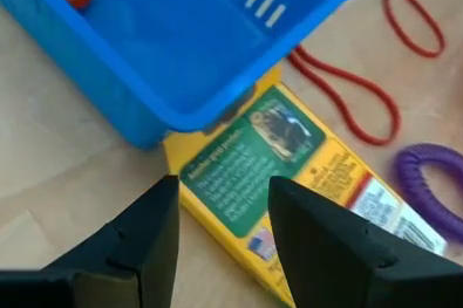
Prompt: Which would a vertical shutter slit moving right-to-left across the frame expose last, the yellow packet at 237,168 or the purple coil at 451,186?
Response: the yellow packet

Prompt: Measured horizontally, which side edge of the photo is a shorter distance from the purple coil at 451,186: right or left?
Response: right

